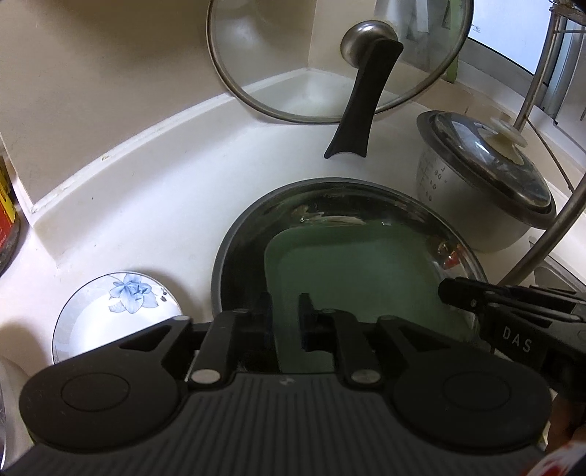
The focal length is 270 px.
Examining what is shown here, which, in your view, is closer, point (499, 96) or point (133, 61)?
point (133, 61)

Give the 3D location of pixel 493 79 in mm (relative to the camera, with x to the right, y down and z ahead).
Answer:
(386, -282, 342)

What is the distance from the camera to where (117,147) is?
8.02 inches

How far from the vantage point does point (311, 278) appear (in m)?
0.192

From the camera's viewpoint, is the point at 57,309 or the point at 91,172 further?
the point at 91,172

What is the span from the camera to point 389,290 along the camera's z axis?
0.622ft

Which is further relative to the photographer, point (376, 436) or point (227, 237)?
point (227, 237)

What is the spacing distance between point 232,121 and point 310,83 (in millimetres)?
199

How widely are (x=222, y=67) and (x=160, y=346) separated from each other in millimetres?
282

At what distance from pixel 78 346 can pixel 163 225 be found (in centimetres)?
12.8

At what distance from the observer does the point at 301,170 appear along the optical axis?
297 millimetres

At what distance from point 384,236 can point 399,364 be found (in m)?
0.163

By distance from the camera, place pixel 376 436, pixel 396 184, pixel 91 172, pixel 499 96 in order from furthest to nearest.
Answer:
pixel 499 96 > pixel 396 184 > pixel 91 172 > pixel 376 436

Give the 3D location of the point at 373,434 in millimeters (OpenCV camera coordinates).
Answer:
(17, 39, 40)

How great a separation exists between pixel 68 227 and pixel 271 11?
348mm

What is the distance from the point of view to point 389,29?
20.5cm

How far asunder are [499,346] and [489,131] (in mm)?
226

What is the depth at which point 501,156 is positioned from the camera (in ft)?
0.644

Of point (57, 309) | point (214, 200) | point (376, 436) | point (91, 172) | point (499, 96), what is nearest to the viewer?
point (376, 436)

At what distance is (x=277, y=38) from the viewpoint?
1.052 ft

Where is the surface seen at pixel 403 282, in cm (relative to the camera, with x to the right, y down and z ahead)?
(8.9, 4.0, 19.3)

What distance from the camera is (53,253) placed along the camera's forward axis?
0.169m

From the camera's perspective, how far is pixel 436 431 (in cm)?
3.7
